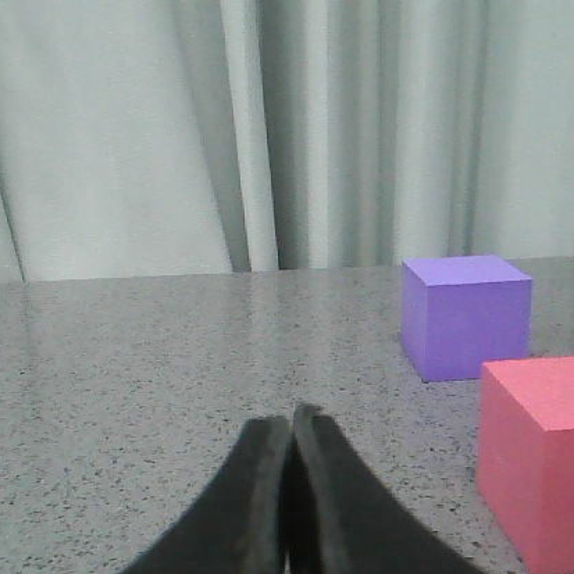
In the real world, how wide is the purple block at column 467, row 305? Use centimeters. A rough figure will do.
8 cm
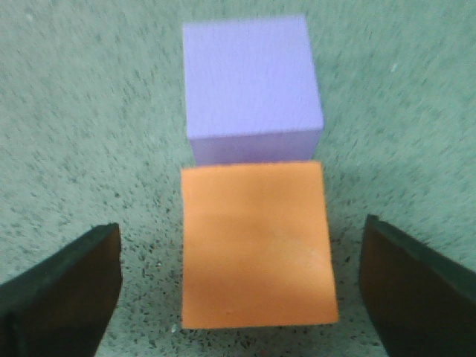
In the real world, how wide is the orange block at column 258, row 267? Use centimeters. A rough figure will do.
6 cm
